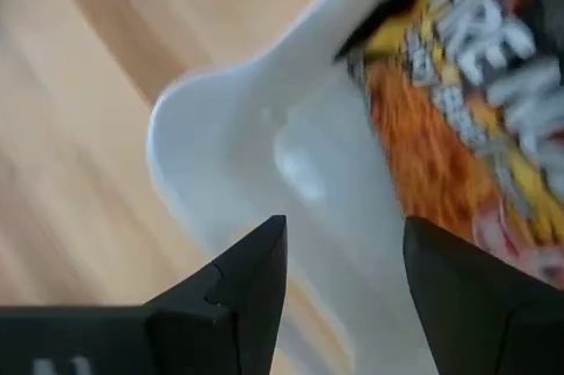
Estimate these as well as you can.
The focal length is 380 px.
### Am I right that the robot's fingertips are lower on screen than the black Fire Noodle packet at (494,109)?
Yes.

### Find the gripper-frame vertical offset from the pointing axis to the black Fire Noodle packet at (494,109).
The gripper should go 3.4 cm up.

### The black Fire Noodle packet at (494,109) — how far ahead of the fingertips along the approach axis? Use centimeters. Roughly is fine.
Approx. 1 centimeter.

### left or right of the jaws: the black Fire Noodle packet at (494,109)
The black Fire Noodle packet at (494,109)? right.

